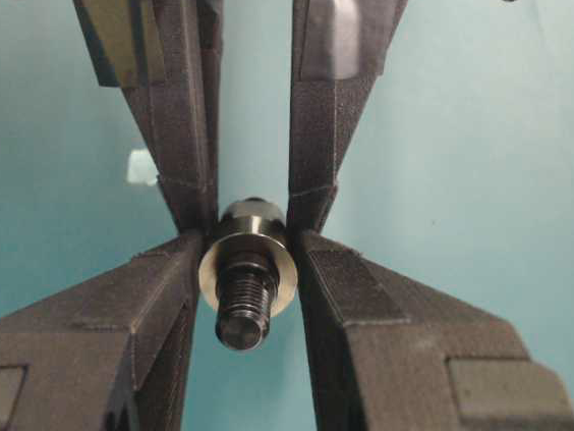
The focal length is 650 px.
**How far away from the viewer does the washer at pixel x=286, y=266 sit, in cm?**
approximately 16.0 cm

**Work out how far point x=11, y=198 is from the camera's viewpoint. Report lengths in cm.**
approximately 23.9 cm

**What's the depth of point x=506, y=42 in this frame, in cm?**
approximately 31.7 cm

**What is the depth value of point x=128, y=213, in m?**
approximately 0.244 m

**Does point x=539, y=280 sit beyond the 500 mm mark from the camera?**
nope

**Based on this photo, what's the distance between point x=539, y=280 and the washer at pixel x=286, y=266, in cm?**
approximately 14.6 cm

